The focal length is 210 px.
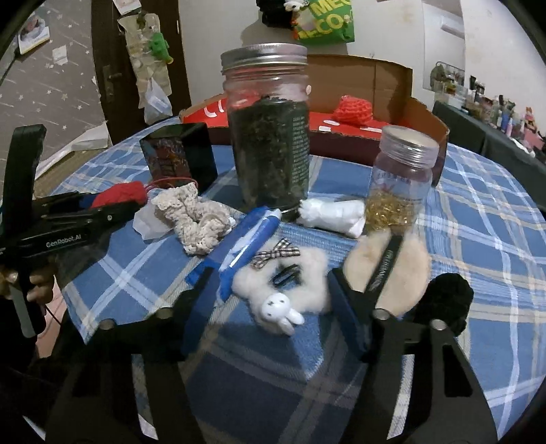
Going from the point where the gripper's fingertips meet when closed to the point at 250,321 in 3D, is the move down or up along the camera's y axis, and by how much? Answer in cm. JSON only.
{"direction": "down", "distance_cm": 2.1}

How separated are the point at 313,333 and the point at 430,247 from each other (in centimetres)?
11.4

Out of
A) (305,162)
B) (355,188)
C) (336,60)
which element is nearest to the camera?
(305,162)

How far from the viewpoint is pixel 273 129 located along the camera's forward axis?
0.119 m

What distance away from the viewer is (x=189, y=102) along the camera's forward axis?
1.533m

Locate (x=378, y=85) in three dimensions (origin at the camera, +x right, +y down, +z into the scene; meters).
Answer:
(0.223, -0.275, 0.332)

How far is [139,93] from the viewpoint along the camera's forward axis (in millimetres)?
1035

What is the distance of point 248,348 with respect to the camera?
3.67 inches

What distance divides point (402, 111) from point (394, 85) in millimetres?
60

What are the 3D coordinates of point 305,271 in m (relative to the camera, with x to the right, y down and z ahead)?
(0.020, 0.031, 0.118)

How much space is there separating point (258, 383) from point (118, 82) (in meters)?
1.557

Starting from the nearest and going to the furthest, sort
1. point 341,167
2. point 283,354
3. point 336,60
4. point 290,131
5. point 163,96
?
point 283,354 → point 290,131 → point 341,167 → point 336,60 → point 163,96

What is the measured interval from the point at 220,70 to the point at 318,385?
5.723 ft

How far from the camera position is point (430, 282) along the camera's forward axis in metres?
0.095

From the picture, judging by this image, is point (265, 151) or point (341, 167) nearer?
point (265, 151)

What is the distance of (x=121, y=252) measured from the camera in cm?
14.9

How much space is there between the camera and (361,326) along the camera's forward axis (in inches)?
2.68

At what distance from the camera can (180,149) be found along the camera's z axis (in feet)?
0.561

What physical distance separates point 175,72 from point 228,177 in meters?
1.681

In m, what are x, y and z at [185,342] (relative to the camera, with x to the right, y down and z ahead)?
(-0.032, 0.047, 0.065)

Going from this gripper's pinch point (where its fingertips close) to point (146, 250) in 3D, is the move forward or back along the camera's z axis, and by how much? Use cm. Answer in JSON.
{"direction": "forward", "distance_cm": 2.1}

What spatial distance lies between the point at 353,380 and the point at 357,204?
10.9 centimetres

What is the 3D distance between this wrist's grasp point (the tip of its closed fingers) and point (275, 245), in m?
0.020

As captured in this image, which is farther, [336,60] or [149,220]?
[336,60]

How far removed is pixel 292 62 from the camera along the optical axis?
9.4 cm

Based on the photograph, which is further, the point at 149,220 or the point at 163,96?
the point at 163,96

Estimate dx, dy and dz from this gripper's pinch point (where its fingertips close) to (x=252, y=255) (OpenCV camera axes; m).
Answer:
(-0.013, -0.013, 0.002)
